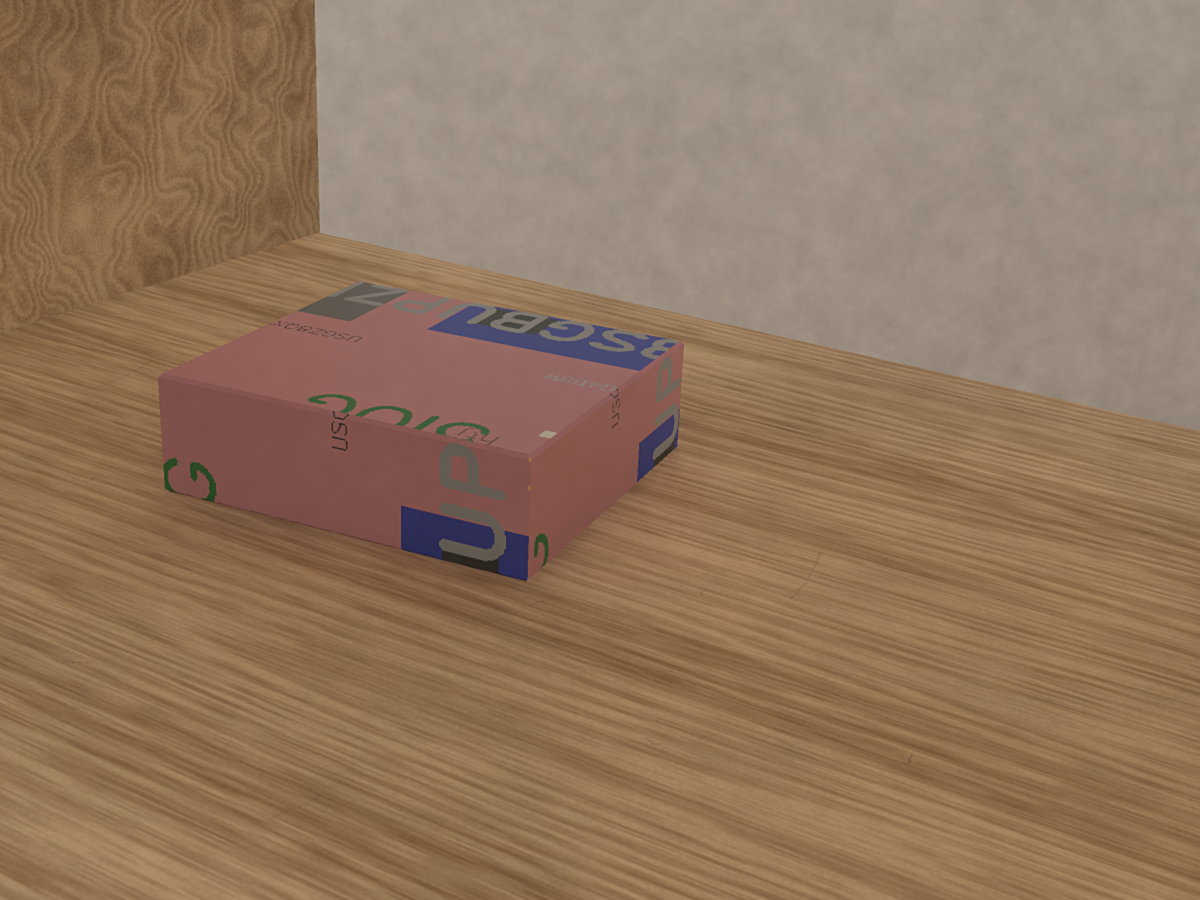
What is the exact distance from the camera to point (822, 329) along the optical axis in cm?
316.0

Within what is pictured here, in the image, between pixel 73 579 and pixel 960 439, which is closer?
pixel 73 579

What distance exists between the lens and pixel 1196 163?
3020 millimetres

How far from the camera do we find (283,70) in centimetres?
51.6

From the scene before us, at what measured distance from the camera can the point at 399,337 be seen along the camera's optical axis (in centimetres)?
37.4

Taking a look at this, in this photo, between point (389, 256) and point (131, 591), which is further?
point (389, 256)

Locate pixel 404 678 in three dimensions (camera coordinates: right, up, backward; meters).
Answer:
(-0.034, -0.040, -0.290)

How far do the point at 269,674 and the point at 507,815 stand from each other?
5.8cm

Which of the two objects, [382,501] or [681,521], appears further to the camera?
[681,521]

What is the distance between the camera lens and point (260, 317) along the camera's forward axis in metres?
0.466

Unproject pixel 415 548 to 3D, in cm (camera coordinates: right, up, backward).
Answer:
(-3.7, -2.0, -33.3)

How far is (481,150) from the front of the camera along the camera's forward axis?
3.044 meters

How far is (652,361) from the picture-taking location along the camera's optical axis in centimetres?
36.6

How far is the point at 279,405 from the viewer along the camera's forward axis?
33.6 cm

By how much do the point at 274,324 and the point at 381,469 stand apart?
0.066 metres

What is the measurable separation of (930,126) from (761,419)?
271.6 cm

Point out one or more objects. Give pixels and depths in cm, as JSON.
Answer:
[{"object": "box", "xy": [424, 424], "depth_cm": 32.7}]

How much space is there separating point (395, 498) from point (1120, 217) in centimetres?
294.0
